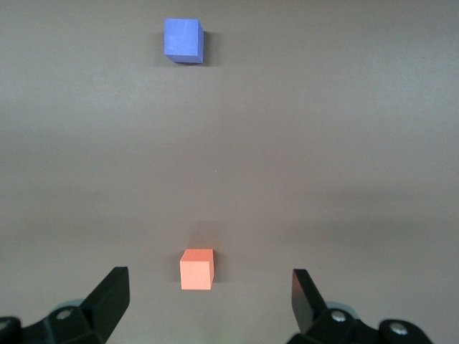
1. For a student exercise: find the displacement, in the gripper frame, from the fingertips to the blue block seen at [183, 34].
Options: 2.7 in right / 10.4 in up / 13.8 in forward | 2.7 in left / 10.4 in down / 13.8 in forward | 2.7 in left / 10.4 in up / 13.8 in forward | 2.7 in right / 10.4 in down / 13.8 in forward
2.7 in left / 10.4 in up / 13.8 in forward
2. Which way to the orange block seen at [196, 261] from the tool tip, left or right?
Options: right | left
left
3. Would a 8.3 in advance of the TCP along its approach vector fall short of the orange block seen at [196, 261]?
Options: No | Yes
Yes
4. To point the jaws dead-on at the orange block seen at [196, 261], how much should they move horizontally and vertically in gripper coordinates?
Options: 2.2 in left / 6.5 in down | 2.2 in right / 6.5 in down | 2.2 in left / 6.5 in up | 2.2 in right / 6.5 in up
2.2 in left / 6.5 in down
